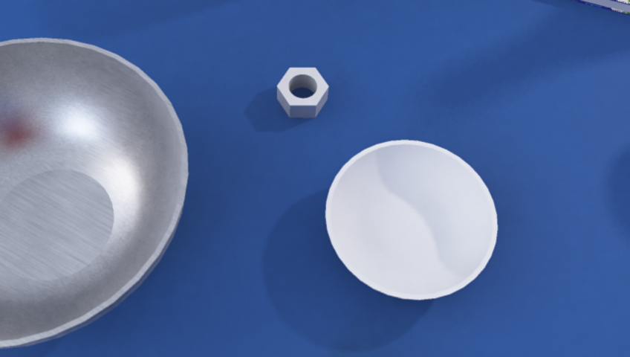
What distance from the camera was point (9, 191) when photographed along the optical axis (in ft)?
1.468

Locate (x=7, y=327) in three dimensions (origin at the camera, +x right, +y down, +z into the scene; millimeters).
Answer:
(-176, 85, 383)

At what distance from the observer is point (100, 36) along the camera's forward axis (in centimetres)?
51.1

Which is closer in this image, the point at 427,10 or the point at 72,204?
the point at 72,204

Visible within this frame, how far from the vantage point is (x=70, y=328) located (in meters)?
0.343

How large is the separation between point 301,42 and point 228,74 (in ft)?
0.205

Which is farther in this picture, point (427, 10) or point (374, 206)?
point (427, 10)

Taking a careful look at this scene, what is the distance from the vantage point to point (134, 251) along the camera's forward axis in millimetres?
421

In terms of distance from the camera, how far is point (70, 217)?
44.1 cm

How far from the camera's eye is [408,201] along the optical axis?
0.457 metres

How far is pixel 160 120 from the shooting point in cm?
42.0

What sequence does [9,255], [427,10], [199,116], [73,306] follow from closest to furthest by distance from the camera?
[73,306] < [9,255] < [199,116] < [427,10]

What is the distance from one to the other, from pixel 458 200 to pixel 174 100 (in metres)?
0.215

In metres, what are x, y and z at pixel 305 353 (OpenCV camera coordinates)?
(-0.006, 0.108, 0.413)

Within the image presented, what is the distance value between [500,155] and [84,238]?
0.956 ft

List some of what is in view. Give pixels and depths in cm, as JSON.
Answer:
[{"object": "nut", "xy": [302, 81], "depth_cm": 49.2}, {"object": "bowl", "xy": [411, 219], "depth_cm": 45.1}]

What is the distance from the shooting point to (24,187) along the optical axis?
44.9cm

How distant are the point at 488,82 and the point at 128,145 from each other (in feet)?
0.878
